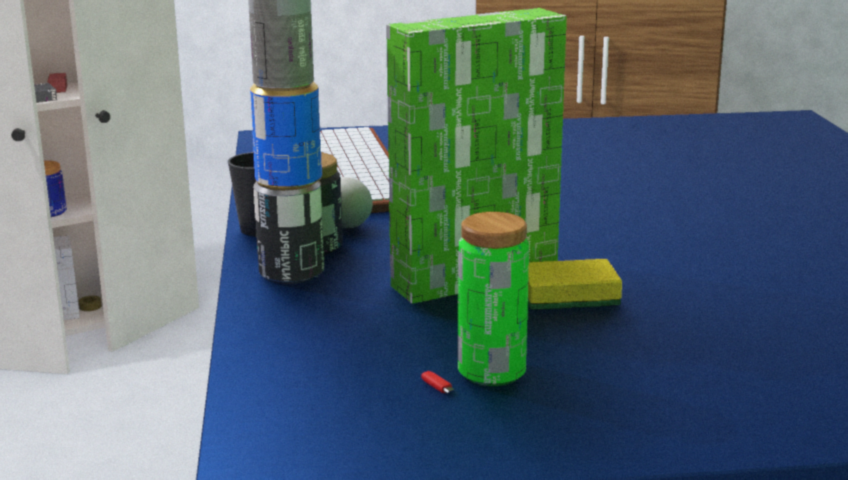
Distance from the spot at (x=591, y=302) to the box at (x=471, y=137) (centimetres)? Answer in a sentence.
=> A straight line from the box at (x=471, y=137) to the spot at (x=591, y=302) would be 22 centimeters long.
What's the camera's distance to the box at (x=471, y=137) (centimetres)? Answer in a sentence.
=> The z-distance from the camera to the box at (x=471, y=137) is 126 centimeters.
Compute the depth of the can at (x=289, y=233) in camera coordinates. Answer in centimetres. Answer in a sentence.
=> The picture puts the can at (x=289, y=233) at a depth of 132 centimeters.
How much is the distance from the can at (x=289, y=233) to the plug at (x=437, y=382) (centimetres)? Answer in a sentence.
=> Taking depth into account, the can at (x=289, y=233) and the plug at (x=437, y=382) are 30 centimeters apart.
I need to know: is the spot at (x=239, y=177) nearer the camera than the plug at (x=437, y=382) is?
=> No.
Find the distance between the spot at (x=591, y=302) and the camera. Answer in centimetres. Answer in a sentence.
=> From the viewpoint of this photo, the spot at (x=591, y=302) is 128 centimeters away.
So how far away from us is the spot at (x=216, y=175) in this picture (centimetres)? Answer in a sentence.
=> Relative to the camera, the spot at (x=216, y=175) sits at a depth of 394 centimeters.
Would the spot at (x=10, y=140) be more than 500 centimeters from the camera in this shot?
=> No.
